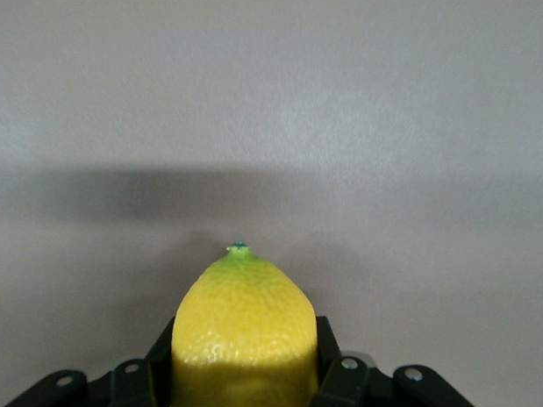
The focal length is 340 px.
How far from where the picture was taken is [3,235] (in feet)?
0.601

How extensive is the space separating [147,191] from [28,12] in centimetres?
10.7

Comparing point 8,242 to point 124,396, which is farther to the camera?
point 8,242

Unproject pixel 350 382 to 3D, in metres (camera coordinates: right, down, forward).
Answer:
(0.024, 0.054, 0.101)

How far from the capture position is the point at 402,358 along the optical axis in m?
0.202

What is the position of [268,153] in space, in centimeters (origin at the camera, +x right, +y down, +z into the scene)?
(-0.1, -2.7, 18.5)

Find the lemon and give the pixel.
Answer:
(245, 329)

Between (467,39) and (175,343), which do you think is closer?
(175,343)

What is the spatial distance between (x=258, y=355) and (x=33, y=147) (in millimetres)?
161

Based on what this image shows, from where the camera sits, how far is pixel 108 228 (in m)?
0.185

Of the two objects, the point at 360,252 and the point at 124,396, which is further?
the point at 360,252

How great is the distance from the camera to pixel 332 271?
0.194 meters

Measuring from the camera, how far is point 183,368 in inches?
4.50

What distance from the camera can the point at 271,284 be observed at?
0.423ft

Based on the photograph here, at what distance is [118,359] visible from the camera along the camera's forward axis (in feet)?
0.637

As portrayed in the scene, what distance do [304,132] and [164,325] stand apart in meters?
0.134

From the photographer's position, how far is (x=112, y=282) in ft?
0.619

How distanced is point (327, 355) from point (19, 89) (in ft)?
0.645
